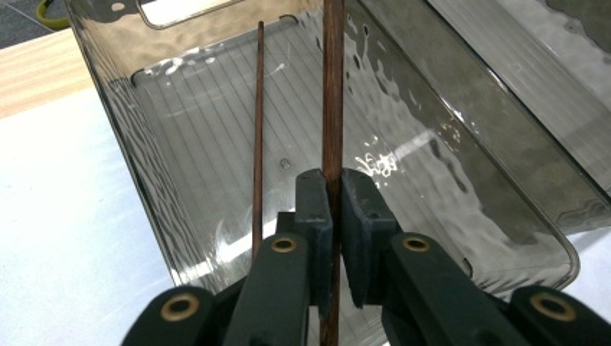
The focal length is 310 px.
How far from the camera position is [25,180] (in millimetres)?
209

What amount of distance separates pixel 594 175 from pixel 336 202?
0.812 feet

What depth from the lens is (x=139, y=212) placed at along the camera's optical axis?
0.674 feet

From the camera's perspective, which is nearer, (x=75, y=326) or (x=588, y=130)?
(x=75, y=326)

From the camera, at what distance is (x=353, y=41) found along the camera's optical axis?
0.681 ft

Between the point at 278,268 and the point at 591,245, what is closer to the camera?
the point at 278,268

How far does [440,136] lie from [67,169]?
24.3 centimetres

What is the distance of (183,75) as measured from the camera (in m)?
0.25

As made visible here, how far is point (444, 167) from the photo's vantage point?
0.18 meters

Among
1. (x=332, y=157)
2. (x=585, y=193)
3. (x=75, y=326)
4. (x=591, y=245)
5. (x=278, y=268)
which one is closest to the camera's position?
(x=278, y=268)

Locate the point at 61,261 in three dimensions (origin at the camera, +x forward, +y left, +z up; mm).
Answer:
(191, 151, -54)

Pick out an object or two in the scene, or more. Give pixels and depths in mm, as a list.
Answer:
- long dark wooden chopstick [332, 87]: 93 mm

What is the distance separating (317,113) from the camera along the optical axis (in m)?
0.24

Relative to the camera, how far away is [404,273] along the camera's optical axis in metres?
0.06

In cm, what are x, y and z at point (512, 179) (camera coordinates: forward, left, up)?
(14.4, -9.6, -0.3)

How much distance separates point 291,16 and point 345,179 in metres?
0.22

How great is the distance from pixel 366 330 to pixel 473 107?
148 millimetres

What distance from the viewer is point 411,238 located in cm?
7.3
